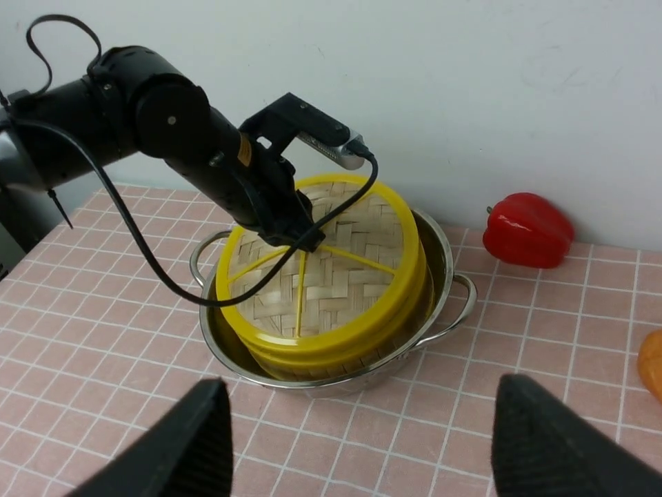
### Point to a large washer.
I'd need a view that shows the large washer, and this one doesn't.

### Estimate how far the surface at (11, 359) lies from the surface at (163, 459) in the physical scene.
I'd say 83.9 centimetres.

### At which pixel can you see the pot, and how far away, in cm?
(446, 273), 63.6 centimetres

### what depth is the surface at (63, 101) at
Looks like 40.9 centimetres.

